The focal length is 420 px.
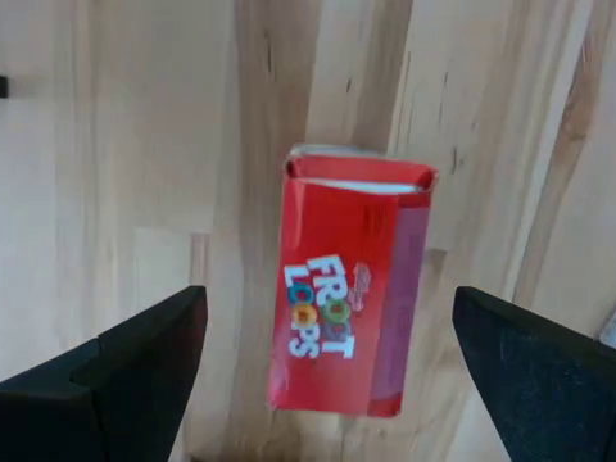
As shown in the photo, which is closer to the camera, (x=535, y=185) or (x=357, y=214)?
(x=357, y=214)

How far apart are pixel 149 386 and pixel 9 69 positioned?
0.211 metres

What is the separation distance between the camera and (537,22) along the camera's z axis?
0.684 ft

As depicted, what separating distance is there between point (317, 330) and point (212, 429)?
196 mm

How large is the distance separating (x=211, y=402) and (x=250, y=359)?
0.039 m

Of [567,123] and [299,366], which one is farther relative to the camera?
[567,123]

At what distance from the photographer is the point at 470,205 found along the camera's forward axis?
9.08 inches

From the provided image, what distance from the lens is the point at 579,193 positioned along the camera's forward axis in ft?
0.757

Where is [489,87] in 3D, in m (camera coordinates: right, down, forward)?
(0.093, -0.074, 0.216)

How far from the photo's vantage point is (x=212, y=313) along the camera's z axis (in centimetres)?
24.2

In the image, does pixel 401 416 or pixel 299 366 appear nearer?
pixel 299 366

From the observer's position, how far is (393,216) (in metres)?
0.101

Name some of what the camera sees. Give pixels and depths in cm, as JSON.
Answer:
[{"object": "pink-red cereal box", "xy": [348, 302], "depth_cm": 10.5}]

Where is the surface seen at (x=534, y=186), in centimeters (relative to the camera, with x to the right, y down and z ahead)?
(12.4, -2.4, 22.9)

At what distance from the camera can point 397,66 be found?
0.212m

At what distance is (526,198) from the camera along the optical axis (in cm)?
23.1

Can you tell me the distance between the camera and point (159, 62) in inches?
8.16

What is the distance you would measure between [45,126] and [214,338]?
14.8 centimetres
